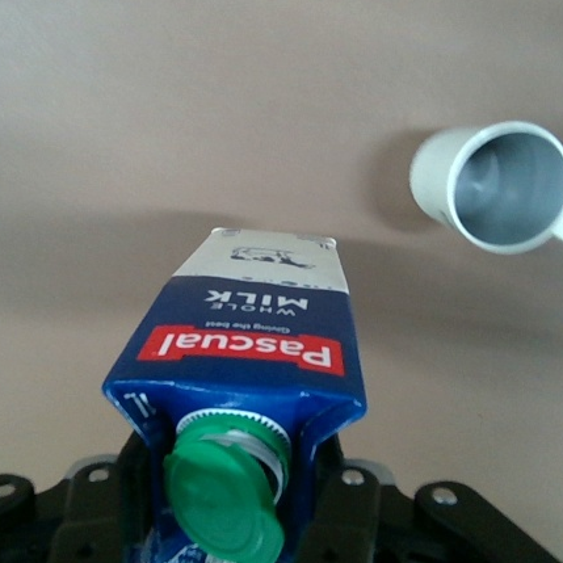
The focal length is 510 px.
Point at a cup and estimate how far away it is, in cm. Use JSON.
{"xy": [498, 183], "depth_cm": 40.9}
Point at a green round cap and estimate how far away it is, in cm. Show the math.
Location: (218, 490)
Opposite edges: (171, 502), (270, 488)
Size in pixels = √((270 − 171)² + (502 − 488)²) = 100 px
Physical size ≈ 2.6 cm
Distance from the camera = focal length × physical size / size in pixels = 510 × 2.6 / 100 = 13.3 cm
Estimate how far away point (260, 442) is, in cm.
12.8
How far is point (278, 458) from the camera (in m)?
0.129
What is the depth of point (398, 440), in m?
0.473
